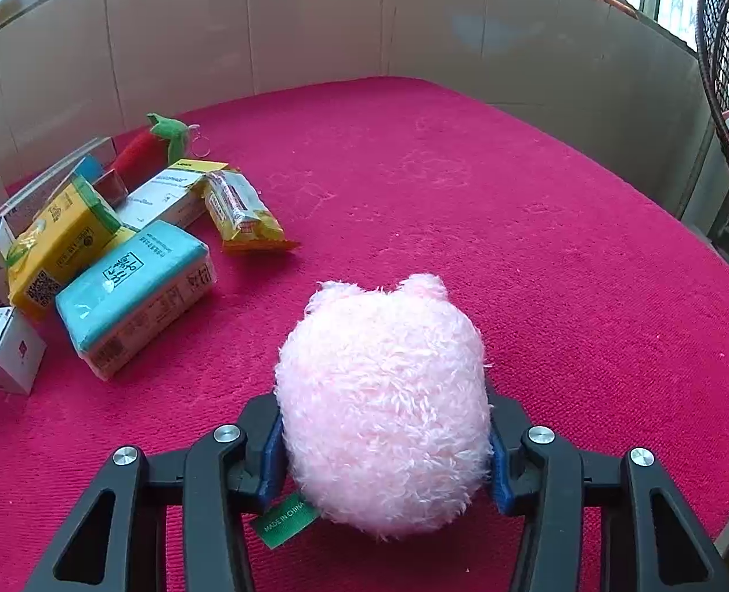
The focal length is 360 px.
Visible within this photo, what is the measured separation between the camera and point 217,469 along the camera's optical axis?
6.5 centimetres

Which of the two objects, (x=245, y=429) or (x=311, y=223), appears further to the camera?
(x=311, y=223)

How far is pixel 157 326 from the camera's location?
0.453ft

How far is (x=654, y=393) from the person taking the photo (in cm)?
10.9

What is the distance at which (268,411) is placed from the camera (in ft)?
0.293

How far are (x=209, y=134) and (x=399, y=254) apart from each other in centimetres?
28.1

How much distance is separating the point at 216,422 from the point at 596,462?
0.387 feet

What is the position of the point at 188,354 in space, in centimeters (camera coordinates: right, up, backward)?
(-7.3, -2.5, -13.6)

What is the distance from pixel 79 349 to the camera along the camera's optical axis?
0.106 meters

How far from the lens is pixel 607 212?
0.204 metres

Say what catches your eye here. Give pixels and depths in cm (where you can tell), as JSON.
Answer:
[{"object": "yellow tissue pack", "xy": [61, 246]}, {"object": "tan panelled wall", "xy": [317, 8], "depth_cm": 37.4}, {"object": "round pink plush toy", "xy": [386, 403], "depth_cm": 7.4}, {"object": "turquoise tissue pack", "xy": [137, 287], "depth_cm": 12.5}]

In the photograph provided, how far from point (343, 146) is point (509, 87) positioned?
1.632 feet

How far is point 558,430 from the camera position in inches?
4.15

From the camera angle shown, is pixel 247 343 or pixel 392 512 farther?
pixel 247 343

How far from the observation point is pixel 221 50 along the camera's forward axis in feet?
1.212

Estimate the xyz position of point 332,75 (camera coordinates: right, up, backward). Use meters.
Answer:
(-0.051, 0.323, -0.453)

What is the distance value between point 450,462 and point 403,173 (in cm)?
20.8

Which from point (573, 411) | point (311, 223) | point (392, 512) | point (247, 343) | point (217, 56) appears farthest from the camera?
point (217, 56)
